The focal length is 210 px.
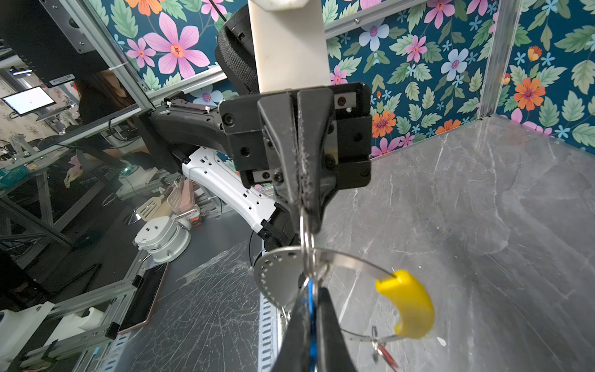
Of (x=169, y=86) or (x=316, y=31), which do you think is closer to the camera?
(x=316, y=31)

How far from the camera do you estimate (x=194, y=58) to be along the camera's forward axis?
21.39 inches

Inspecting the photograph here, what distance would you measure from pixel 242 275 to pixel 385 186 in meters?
0.451

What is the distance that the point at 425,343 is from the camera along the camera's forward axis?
34.0 centimetres

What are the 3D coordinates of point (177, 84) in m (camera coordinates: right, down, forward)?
(-0.351, -0.232, 0.545)

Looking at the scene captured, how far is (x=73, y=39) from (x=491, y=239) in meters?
1.094

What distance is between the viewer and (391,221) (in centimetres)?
52.6

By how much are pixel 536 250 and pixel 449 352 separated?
0.815 feet

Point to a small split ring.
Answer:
[306,235]

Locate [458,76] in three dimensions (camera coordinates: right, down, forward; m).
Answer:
(0.485, -0.319, 0.693)

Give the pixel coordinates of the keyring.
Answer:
(350, 262)

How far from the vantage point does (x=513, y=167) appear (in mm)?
537

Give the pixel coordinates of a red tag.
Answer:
[388, 356]

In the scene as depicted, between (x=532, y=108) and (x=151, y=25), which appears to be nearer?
(x=151, y=25)

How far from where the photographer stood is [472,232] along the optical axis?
0.448m

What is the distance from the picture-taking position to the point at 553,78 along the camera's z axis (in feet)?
1.801

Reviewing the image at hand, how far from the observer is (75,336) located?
20.75 inches

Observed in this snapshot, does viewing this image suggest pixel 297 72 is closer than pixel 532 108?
Yes

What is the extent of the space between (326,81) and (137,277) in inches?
29.94

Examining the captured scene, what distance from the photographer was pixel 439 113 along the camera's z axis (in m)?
0.756
